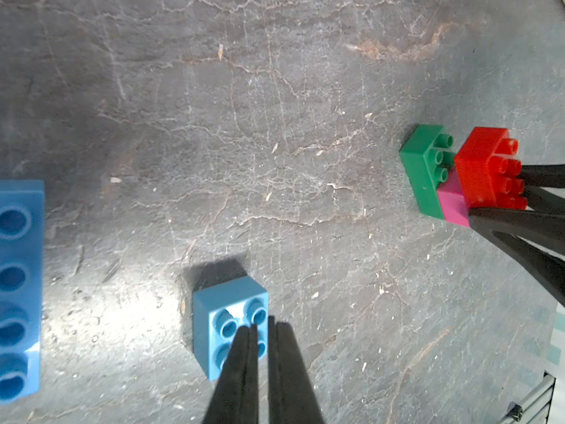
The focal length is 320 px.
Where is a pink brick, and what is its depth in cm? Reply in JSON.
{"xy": [450, 193], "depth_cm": 22.8}
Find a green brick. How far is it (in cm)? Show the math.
Pixel: (428, 159)
Endpoints: (418, 205), (432, 124)
Size in pixels = √((432 − 418)² + (205 − 124)²) = 82 px
Physical size ≈ 6.0 cm
Depth = focal length × physical size / size in pixels = 320 × 6.0 / 82 = 23.4 cm
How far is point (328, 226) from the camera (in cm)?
20.1
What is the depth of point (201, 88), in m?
0.14
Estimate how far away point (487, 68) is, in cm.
29.4
